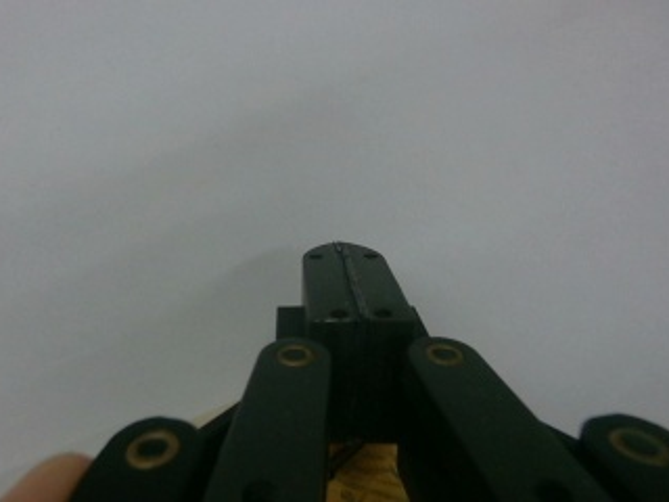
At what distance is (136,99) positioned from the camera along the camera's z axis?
0.478 ft

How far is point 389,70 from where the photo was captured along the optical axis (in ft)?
0.53

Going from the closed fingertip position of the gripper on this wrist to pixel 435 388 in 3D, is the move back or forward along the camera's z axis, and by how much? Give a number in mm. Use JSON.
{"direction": "back", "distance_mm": 49}

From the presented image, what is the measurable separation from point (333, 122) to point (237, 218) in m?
0.05

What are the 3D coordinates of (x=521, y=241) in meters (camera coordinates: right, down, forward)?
(0.054, -0.003, 0.136)

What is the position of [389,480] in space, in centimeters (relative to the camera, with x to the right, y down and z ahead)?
(1.0, 4.4, 8.8)

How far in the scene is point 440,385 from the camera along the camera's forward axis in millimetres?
65

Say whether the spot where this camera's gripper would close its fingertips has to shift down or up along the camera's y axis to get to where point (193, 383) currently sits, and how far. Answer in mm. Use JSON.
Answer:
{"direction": "down", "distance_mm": 25}

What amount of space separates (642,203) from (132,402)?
0.16 m

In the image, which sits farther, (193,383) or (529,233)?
(529,233)

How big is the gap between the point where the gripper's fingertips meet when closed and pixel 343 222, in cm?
2.5

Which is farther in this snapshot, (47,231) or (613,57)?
(613,57)

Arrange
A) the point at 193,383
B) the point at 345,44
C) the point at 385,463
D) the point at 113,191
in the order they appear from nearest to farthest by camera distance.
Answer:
the point at 385,463 → the point at 193,383 → the point at 113,191 → the point at 345,44

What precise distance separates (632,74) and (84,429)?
208 mm

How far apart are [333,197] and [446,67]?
0.226ft

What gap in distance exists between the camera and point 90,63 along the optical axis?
0.493ft

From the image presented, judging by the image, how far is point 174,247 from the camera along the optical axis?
12.5 cm

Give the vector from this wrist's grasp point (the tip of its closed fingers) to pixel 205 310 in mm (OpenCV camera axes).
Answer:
(-36, 8, 4)

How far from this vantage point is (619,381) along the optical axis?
121 mm

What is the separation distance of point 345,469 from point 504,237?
82mm

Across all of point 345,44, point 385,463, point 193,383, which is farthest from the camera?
point 345,44

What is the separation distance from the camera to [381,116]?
0.499 ft

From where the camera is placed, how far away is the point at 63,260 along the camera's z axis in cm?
12.0

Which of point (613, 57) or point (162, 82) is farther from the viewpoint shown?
point (613, 57)

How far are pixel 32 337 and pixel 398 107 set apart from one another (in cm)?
12.9

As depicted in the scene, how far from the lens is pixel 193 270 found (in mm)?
122

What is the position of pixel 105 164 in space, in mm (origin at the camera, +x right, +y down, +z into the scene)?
(-70, -27, 134)
